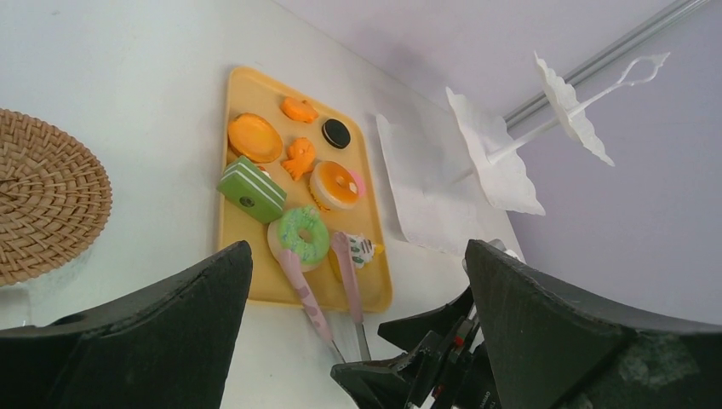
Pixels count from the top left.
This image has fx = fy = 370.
Estimate the straight-line distance from the gripper tips to the black round at pixel (337, 134). Use a full sentence.
The gap from the gripper tips to the black round at pixel (337, 134) is around 0.409 m.
Project the fingertip-to-yellow tray at pixel (256, 93) vector onto the approach axis: how long is it? Use a full sentence.
Ignoring sideways offset, the yellow tray at pixel (256, 93) is ahead of the fingertips along the gripper's axis by 0.333 m.
Left of the end effector or right of it, where's the green donut at pixel (299, 219)? Use a full sentence.
To bring the tool in line with the green donut at pixel (299, 219), nudge it left.
Compute the distance along the gripper's forward axis from the finger tips to the woven coaster at pixel (56, 198). Use a full sentence.
Ignoring sideways offset, the woven coaster at pixel (56, 198) is ahead of the fingertips along the gripper's axis by 0.044 m.
